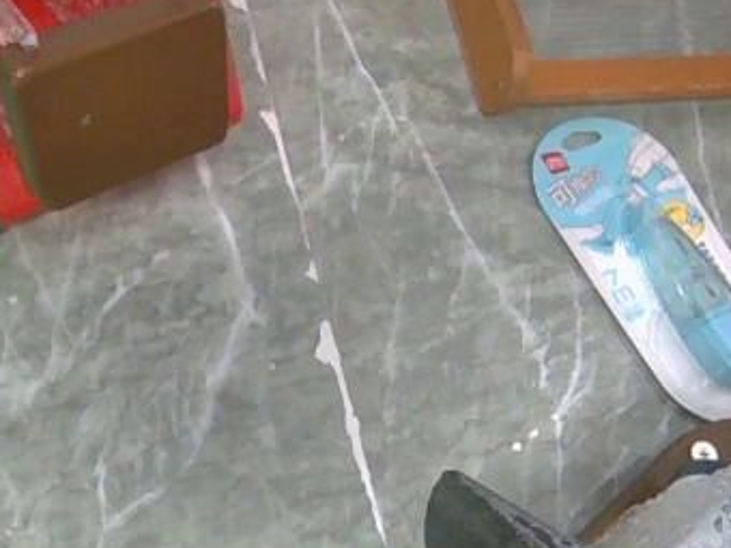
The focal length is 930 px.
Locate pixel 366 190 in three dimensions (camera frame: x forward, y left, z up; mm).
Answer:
(450, 1, 39)

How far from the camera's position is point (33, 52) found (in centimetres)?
28.9

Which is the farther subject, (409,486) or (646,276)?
(646,276)

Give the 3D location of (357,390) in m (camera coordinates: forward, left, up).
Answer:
(0.402, 0.004, -0.050)

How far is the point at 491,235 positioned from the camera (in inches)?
17.96

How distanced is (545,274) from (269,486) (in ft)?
0.553

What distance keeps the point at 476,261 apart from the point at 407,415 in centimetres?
8.6

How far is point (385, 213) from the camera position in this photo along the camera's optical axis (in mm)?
447

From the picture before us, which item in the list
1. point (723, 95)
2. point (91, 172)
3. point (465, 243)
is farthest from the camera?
point (723, 95)

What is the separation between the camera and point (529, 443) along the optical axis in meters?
0.412

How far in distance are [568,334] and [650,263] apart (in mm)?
54

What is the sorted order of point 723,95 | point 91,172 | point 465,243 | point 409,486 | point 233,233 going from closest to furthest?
point 91,172 → point 409,486 → point 233,233 → point 465,243 → point 723,95

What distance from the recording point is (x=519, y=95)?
18.32 inches

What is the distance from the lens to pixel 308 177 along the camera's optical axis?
44.5cm

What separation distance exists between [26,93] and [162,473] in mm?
159

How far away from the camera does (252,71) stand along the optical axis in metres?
0.465

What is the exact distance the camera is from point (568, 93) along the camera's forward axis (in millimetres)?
477

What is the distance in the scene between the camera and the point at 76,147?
0.312 m

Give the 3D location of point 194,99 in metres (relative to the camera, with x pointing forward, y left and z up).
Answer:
(0.334, 0.062, 0.062)

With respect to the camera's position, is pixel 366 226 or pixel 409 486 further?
pixel 366 226

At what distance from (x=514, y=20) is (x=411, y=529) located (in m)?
0.242

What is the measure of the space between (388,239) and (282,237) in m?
0.049
